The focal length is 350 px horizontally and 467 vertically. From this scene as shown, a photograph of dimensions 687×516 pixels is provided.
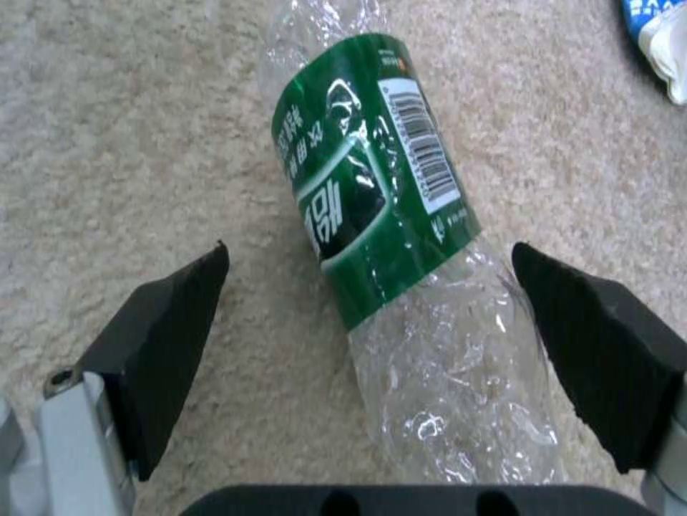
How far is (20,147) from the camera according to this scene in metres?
0.132

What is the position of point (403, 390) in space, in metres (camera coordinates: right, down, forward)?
(0.018, 0.029, 0.102)

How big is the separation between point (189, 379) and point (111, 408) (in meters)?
0.028

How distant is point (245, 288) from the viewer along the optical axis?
146 millimetres

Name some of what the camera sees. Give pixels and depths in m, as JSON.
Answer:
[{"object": "bottle", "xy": [372, 200], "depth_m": 0.098}]

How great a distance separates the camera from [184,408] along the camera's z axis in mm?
130

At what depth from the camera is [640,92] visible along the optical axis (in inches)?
10.99

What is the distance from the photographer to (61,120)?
13.9 cm

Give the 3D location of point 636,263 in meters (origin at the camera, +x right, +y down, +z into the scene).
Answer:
(0.188, 0.003, 0.220)

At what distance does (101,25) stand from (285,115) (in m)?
0.113

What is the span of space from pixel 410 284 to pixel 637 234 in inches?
8.78

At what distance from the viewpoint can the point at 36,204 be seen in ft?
0.422

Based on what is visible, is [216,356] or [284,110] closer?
[284,110]

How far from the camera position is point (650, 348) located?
7.4 cm

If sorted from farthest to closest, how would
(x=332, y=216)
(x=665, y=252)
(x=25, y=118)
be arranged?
(x=665, y=252) → (x=25, y=118) → (x=332, y=216)

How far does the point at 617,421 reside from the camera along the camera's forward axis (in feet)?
0.269

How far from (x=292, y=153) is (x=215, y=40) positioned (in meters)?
0.097

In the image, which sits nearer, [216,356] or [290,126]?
[290,126]
